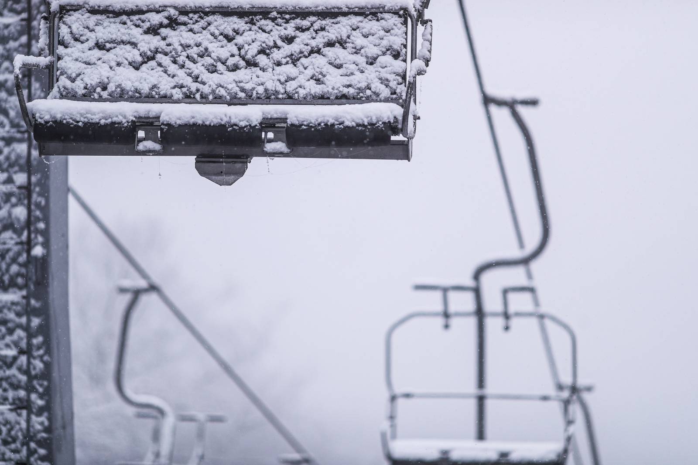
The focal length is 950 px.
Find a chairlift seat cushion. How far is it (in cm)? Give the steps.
Position in the image: (212, 124)
Endpoints: (36, 121), (394, 124)
Apparent span = √((394 - 36)² + (124 - 121)²) = 358 px
Actual span ≈ 119.4 cm
Depth = focal length × actual span / apparent span = 950 × 119.4 / 358 = 316.8 cm
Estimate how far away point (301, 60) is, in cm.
323.6
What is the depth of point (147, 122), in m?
3.21
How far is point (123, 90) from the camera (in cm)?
326.0
